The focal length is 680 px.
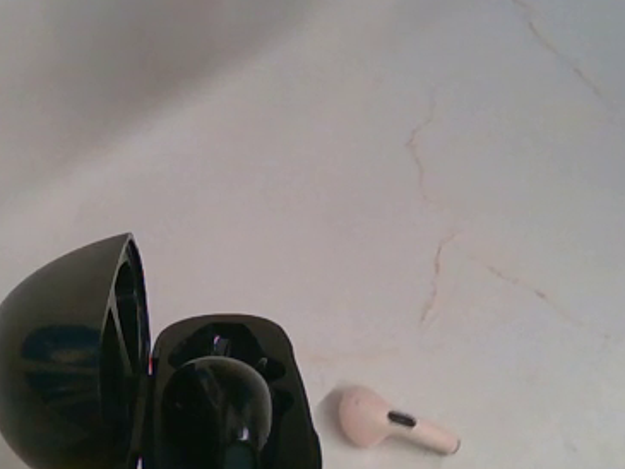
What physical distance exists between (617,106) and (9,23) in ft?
0.87

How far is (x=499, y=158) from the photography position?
10.78 inches

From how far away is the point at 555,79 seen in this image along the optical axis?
31.8 centimetres

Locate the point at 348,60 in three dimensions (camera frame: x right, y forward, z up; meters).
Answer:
(0.015, 0.300, 0.075)

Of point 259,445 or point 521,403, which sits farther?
point 521,403

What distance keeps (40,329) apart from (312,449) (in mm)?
34

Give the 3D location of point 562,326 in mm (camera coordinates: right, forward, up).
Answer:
(78, 223, -29)

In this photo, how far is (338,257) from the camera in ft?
0.73

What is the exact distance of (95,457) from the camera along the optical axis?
0.228ft

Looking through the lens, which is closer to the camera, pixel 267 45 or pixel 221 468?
pixel 221 468

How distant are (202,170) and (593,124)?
16.9 cm

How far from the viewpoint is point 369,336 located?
0.20 m

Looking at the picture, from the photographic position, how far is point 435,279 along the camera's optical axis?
0.739 ft

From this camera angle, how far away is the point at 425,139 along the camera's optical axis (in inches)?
10.74

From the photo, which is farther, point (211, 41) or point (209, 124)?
point (211, 41)

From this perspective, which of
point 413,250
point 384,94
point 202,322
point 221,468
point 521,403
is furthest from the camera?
point 384,94

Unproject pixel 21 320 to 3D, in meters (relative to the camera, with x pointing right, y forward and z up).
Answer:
(-0.035, 0.077, -0.010)

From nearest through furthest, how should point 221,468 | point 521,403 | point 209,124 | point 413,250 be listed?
point 221,468
point 521,403
point 413,250
point 209,124

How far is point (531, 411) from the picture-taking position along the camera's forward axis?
199mm

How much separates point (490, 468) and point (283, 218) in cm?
10.1

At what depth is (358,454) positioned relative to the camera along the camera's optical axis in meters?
0.18
